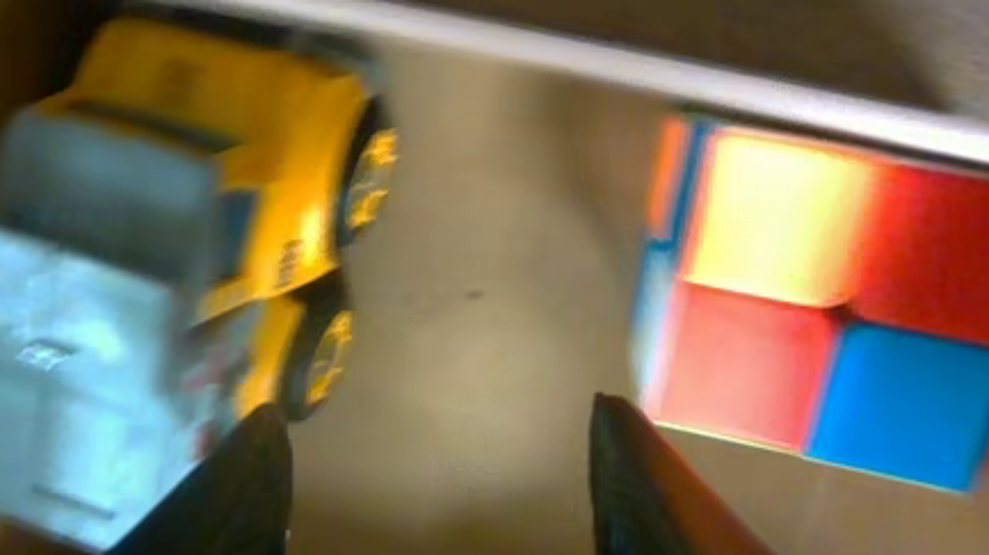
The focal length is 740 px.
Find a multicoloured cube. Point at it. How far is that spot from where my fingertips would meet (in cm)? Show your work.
Where the fingertips would meet: at (416, 443), depth: about 9.5 cm
Multicoloured cube: at (848, 263), depth: about 11.2 cm
Ahead = object depth - fingertip depth = 11.2 - 9.5 = 1.7 cm
Right of the fingertips: about 6.6 cm
Down from the fingertips: about -2.1 cm
Distance = sqrt(ahead^2 + right^2 + down^2) = sqrt(1.7^2 + 6.6^2 + (-2.1)^2) = 7.1 cm
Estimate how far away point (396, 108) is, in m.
0.174
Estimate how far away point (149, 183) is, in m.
0.115
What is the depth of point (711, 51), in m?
0.159
